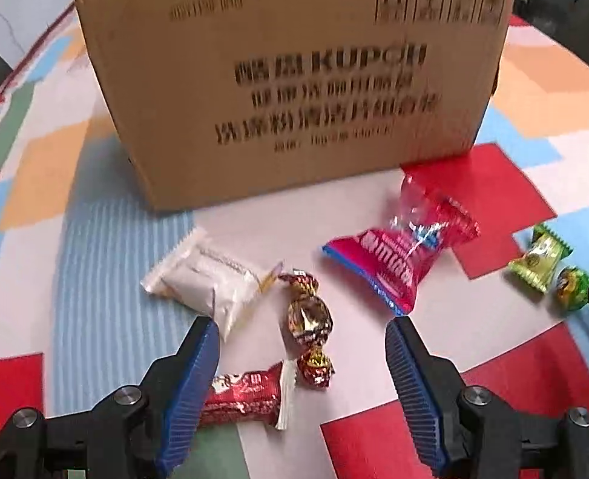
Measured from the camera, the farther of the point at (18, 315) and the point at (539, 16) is the point at (539, 16).
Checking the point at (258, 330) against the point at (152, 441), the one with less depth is the point at (152, 441).
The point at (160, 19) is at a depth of 132 mm.
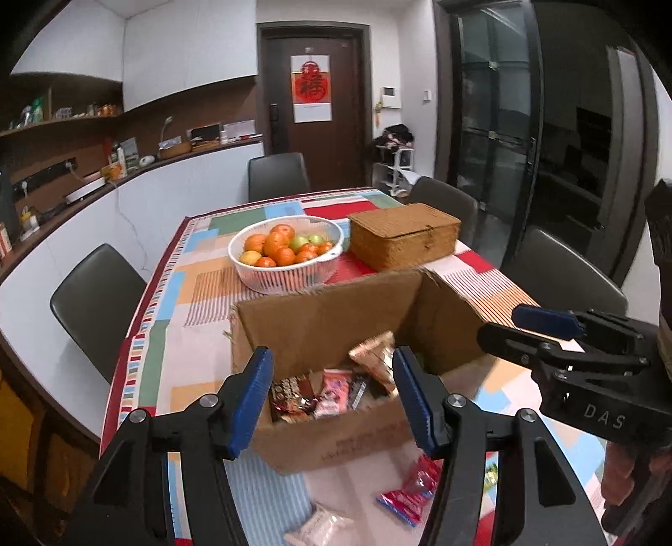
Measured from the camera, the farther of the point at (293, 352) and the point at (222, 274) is the point at (222, 274).
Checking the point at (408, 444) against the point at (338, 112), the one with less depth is the point at (408, 444).
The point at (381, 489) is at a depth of 219 mm.
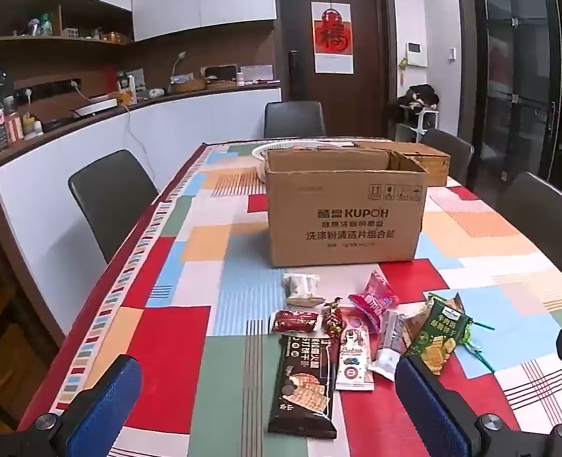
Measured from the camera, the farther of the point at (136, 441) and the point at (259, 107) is the point at (259, 107).
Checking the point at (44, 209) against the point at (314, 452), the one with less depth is the point at (314, 452).
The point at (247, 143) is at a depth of 1316 mm.
